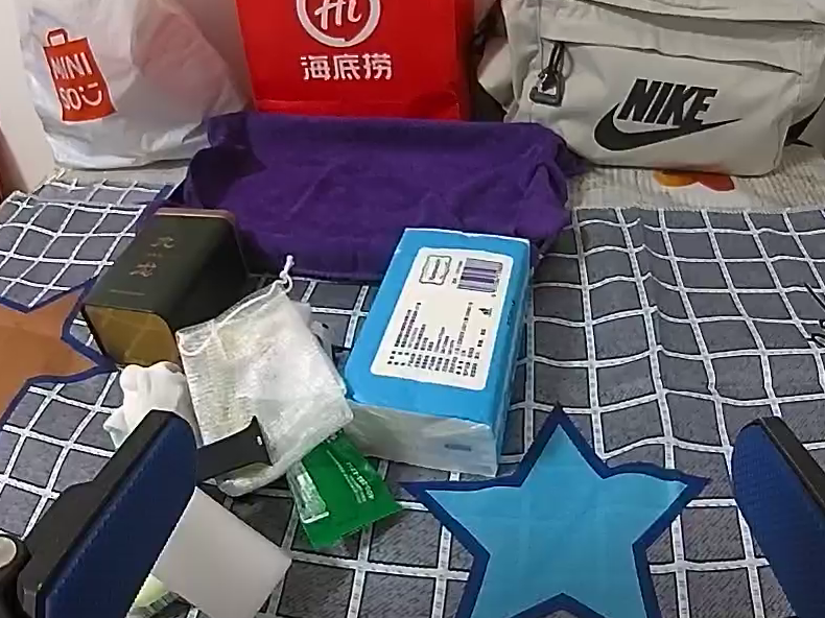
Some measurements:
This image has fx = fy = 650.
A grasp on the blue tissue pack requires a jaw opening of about 9.2cm.
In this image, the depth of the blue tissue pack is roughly 36.4cm.
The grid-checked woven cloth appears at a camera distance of 40.6cm.
